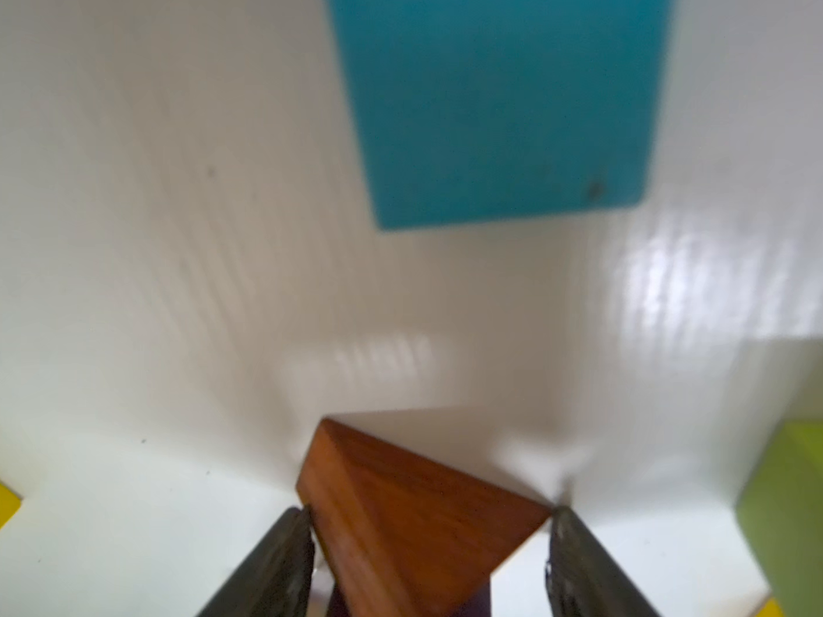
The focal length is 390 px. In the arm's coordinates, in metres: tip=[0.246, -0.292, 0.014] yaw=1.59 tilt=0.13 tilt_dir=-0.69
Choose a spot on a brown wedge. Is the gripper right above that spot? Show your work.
Brown wedge: at (404, 540)
Where the gripper would land: (430, 528)
Offset right in the picture ≈ -0.004 m
Offset up in the picture ≈ 0.016 m (as if seen from straight overhead; perspective puts the point's pixel below the landing spot)
Picture right, in the arm's axes = (cos(yaw), sin(yaw)) = (cos(1.59), sin(1.59)) = (-0.019, 1.000)
Picture up, in the arm's axes = (-sin(yaw), cos(yaw)) = (-1.000, -0.019)
Move = offset right × picture right + offset up × picture up = -0.004 × (-0.019, 1.000) + 0.016 × (-1.000, -0.019) = (-0.016, -0.004) m
New position = tip + move = (0.246, -0.292) + (-0.016, -0.004) = (0.230, -0.296) m
Length of the move = √((-0.016)² + (-0.004)²) = 0.016 m
Lined up (within 0.02 m)? 0.016 < 0.02, so yes
